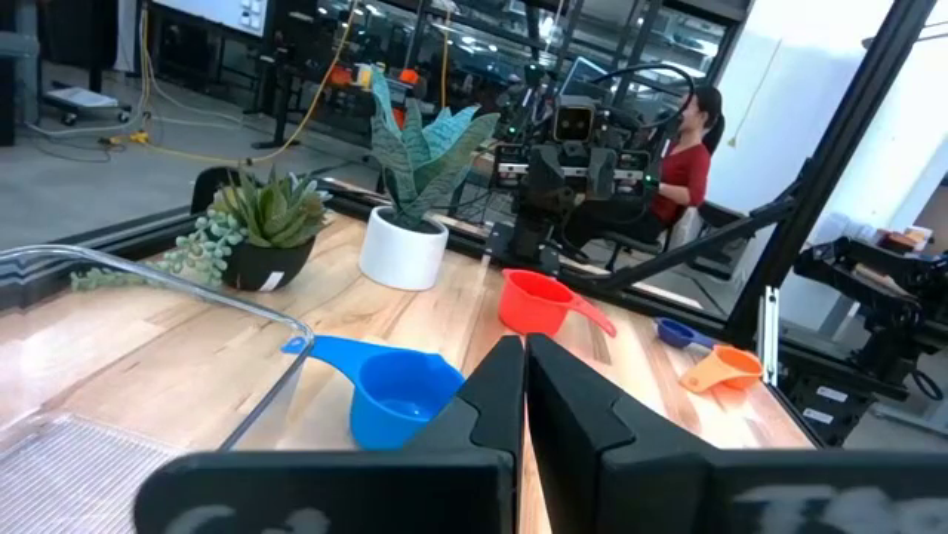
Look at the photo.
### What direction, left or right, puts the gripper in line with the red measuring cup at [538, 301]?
right

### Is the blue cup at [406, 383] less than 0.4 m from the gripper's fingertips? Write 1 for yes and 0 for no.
1

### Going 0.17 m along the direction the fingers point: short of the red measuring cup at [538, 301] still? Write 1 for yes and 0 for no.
1

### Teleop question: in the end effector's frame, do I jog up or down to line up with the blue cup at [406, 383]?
down

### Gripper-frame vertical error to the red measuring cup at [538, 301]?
0.161 m down

